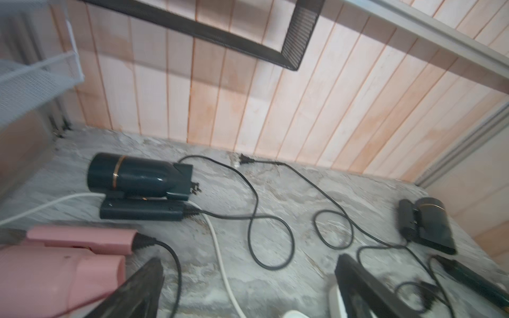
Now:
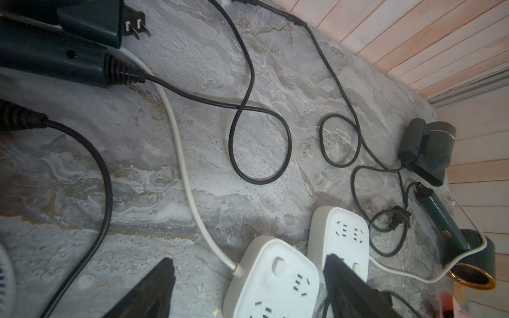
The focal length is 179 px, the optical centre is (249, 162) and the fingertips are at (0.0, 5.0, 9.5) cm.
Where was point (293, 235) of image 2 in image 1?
[315, 316]
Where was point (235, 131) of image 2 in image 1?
[251, 234]
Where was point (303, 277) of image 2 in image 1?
out of view
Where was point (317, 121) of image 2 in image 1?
[311, 217]
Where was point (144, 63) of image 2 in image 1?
[198, 205]
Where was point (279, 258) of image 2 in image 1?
out of view
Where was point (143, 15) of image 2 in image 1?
[198, 183]
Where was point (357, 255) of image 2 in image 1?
out of view
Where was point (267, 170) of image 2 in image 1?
[279, 259]
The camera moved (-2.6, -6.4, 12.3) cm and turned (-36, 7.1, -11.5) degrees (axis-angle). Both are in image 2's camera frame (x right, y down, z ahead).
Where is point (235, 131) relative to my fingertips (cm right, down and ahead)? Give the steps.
Match in image 1: (251, 234)
Lens distortion: small, but non-square pixels can throw off triangulation
Depth by eye ≈ 22.5 cm
Right of the camera ≈ -1.9 cm
Down from the camera ≈ -3.7 cm
From the fingertips = (right, down, depth) − fingertips = (-1.9, -3.7, 22.5) − (0.0, 5.0, 9.5) = (-1.9, -8.7, 13.0) cm
Between the fingers? no
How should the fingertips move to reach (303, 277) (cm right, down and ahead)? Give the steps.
Match in image 1: out of view, so can't triangulate
Depth by eye ≈ 20.1 cm
Right of the camera ≈ 6.0 cm
Down from the camera ≈ 12.2 cm
From the fingertips = (right, down, depth) − fingertips = (6.0, 12.2, 20.1) − (0.0, 5.0, 9.5) = (6.0, 7.2, 10.6) cm
Between the fingers? no
